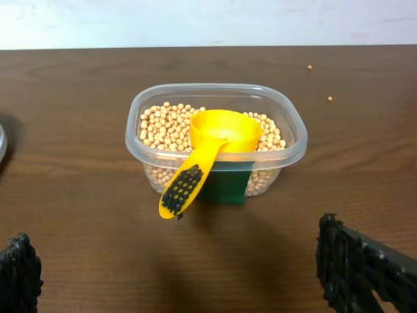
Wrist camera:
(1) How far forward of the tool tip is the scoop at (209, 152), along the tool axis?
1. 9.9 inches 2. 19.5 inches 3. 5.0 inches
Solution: 3
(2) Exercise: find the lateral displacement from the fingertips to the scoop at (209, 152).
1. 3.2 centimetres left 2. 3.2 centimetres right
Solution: 2
